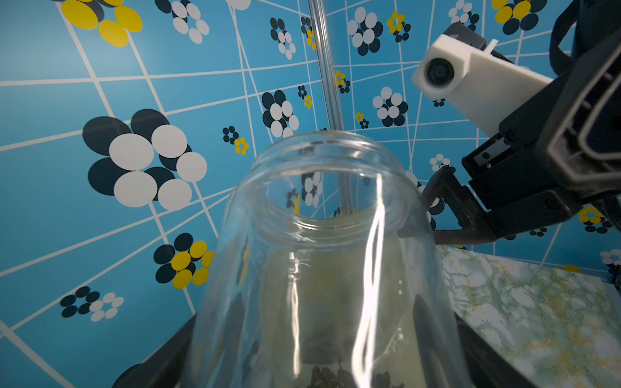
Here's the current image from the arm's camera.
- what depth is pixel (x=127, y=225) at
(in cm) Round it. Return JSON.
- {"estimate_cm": 36}
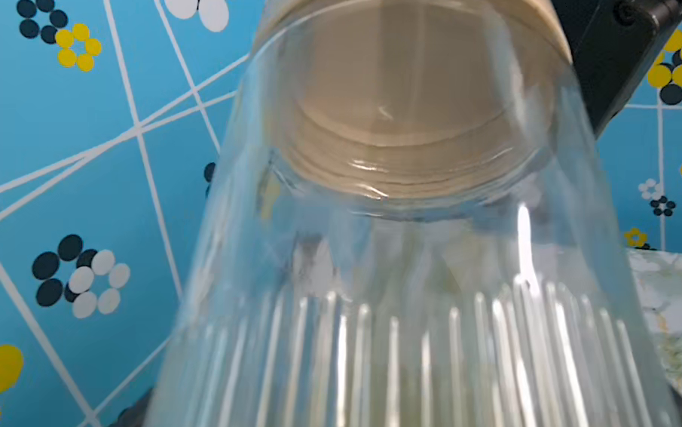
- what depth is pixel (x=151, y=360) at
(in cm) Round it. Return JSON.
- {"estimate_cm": 56}
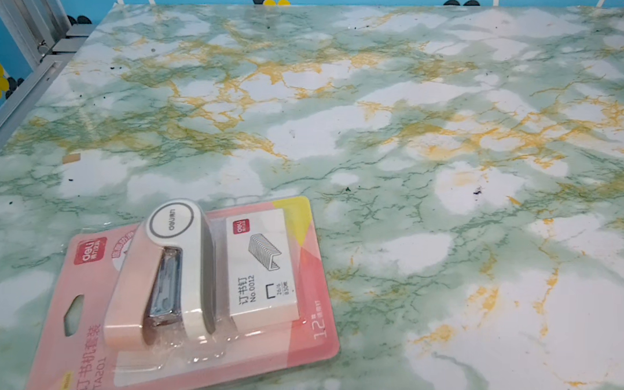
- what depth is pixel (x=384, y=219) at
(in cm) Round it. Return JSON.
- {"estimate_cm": 23}
